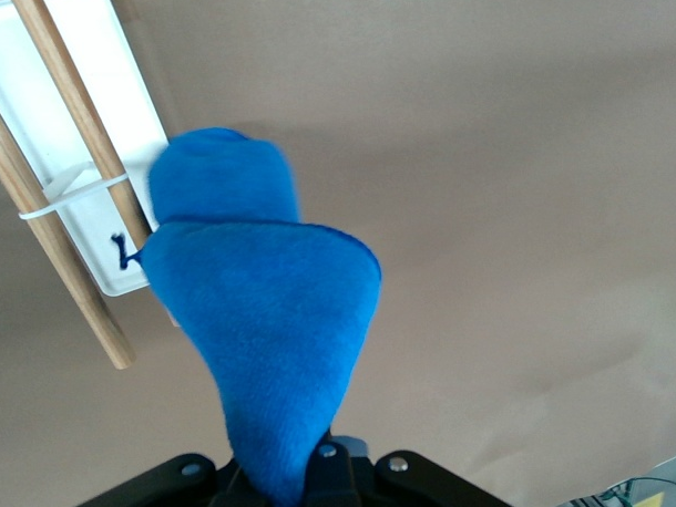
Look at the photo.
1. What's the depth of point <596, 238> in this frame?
22.5 inches
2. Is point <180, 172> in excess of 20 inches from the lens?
no
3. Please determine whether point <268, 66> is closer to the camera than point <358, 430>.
yes
